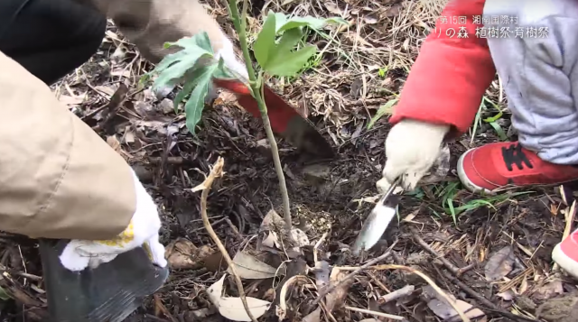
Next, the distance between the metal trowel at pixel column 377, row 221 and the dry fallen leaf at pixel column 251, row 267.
About 0.21 meters

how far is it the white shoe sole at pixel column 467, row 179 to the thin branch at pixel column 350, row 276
About 0.31 meters

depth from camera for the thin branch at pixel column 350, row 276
About 1.11 meters

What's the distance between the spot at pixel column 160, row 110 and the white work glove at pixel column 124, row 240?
About 0.47 meters

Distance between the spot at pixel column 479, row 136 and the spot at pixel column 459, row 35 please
About 0.22 meters

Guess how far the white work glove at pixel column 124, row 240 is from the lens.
About 1.04 meters

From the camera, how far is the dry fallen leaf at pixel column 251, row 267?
About 1.18 meters

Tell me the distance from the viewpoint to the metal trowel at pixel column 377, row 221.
About 1.25 meters

